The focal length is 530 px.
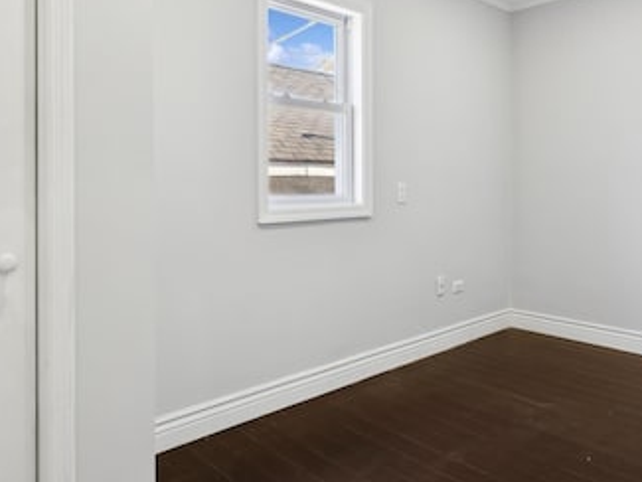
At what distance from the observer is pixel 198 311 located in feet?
7.65

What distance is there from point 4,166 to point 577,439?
2499 millimetres

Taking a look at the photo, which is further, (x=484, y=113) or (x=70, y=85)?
(x=484, y=113)

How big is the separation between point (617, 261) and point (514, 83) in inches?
57.6

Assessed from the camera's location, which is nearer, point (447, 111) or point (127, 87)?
point (127, 87)

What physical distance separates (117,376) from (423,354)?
251 centimetres

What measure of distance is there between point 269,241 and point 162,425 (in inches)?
36.7

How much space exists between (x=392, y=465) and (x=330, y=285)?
967 millimetres

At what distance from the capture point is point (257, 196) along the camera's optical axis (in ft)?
8.18

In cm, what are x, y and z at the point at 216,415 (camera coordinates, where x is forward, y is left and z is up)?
(243, 48, -76)

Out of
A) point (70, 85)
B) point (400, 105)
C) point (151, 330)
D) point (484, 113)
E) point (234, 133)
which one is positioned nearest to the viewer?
point (70, 85)

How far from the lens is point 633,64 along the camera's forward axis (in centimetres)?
360

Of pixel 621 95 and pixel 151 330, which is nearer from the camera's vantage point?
pixel 151 330

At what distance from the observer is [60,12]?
1.14 m

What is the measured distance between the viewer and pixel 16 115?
1.14 metres

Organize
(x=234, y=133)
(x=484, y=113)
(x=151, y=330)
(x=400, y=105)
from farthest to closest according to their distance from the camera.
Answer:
(x=484, y=113)
(x=400, y=105)
(x=234, y=133)
(x=151, y=330)

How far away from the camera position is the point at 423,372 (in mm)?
3314

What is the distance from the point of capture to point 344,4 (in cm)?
281

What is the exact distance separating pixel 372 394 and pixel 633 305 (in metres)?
2.00

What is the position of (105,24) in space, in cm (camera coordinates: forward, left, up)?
(123, 55, 55)

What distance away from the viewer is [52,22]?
3.73 ft

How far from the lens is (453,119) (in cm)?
365

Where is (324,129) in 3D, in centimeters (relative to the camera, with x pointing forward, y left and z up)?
(299, -1, 65)
